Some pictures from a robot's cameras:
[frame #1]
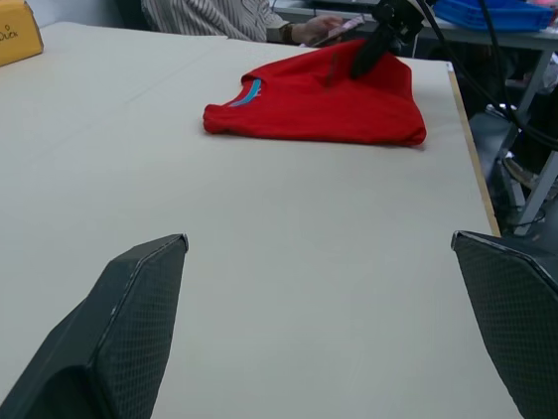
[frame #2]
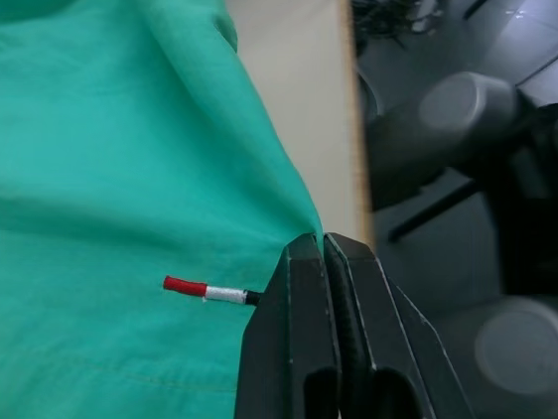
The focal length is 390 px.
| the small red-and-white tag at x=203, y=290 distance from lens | 103 mm |
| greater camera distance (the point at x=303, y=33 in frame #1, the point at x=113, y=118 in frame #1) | The point at x=303, y=33 in frame #1 |
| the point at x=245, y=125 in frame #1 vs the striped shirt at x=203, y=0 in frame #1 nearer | The point at x=245, y=125 in frame #1 |
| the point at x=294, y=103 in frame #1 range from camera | 459 mm |
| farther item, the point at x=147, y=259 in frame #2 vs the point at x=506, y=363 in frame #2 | The point at x=506, y=363 in frame #2 |
